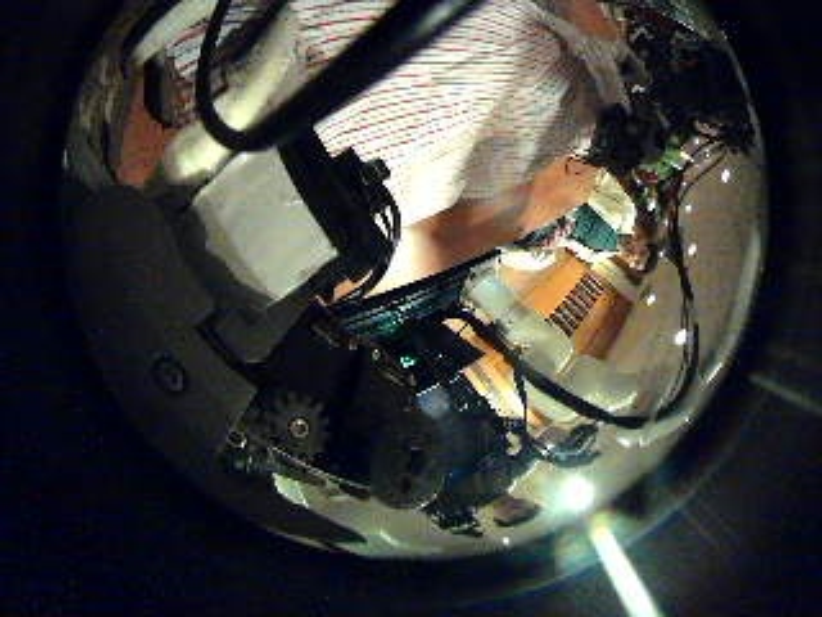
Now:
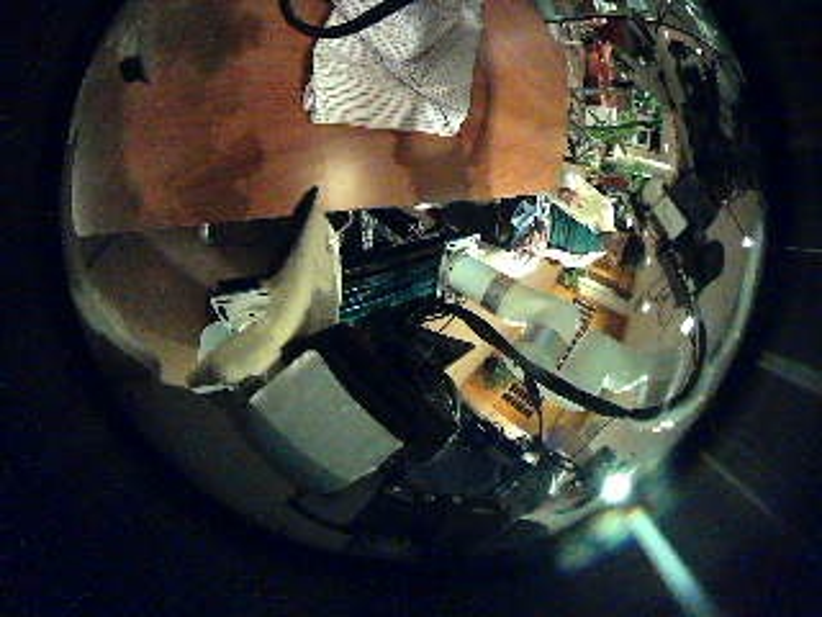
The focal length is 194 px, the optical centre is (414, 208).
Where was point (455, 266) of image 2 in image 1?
[478, 285]
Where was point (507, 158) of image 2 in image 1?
[545, 197]
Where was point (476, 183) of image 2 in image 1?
[511, 230]
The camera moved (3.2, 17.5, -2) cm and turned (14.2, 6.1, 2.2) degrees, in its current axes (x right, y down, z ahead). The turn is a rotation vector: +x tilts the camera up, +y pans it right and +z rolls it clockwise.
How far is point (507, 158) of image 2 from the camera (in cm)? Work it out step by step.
Same point in image 1: (545, 197)
Lens distortion: too large to triangulate
Depth ≈ 41.6 cm
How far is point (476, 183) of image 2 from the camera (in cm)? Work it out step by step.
Same point in image 1: (511, 230)
Lens distortion: small
Corrected for the turn = (511, 230) rotated by (-14.2, -6.1, -2.2) degrees = (493, 275)
Parallax in y = 275 - 183 = 92 px
Pixels from centre = 275 - 208 = 67 px
Depth = (focal length × move down - pixels from centre × move ahead) / parallax = (194 × 17.5 - 67 × (-2)) / 92 = (3395 - (-134)) / 92 = 3529 / 92 = 38.4 cm
